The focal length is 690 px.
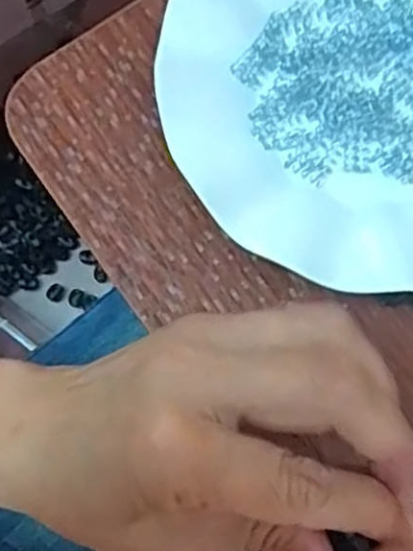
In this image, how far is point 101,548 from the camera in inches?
8.24

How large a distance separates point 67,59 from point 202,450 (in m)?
0.220

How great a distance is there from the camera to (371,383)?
0.625 feet

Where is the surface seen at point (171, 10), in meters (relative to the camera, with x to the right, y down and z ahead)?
(-0.015, -0.113, 0.306)

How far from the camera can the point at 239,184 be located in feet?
0.984

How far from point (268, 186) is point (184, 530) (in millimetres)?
156

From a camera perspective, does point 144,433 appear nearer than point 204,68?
Yes

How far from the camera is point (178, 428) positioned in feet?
0.582

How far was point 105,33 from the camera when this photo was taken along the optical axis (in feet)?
1.084

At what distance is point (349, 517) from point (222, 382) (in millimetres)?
52

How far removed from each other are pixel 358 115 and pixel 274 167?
0.045 metres

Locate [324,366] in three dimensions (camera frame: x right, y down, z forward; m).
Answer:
(0.032, 0.025, 0.190)

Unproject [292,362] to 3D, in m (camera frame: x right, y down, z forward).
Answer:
(0.024, 0.024, 0.190)

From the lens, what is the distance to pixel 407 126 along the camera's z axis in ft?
1.025

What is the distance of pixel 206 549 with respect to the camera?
0.671ft

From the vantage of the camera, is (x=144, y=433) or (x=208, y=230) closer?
(x=144, y=433)

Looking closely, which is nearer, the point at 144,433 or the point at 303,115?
the point at 144,433

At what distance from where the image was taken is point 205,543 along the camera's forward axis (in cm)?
20.4

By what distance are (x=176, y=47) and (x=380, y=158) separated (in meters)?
0.102

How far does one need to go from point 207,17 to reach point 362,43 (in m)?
0.070

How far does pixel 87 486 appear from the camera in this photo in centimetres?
20.0
